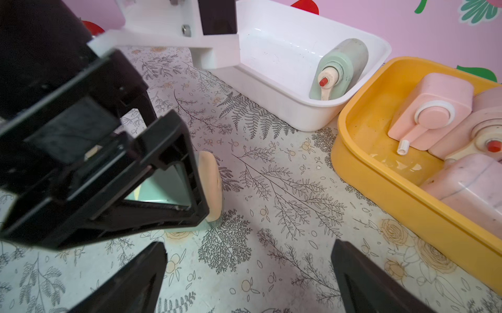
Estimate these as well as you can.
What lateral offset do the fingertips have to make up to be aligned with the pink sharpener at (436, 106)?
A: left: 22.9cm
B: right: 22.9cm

B: right: 22.9cm

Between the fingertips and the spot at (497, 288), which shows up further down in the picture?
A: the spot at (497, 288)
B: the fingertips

A: the spot at (497, 288)

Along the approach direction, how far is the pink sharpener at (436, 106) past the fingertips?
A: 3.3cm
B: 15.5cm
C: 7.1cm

B: 15.5cm

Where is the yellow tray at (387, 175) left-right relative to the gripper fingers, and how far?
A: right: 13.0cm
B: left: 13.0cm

A: right: 13.0cm

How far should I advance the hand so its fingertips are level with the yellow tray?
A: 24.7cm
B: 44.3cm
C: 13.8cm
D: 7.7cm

D: 7.7cm

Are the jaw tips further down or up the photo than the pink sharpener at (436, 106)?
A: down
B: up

A: down

